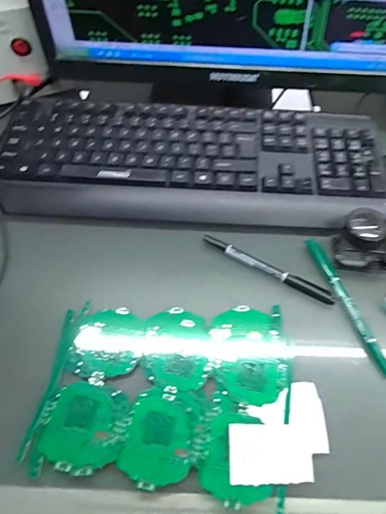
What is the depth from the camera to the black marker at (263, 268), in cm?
35.6
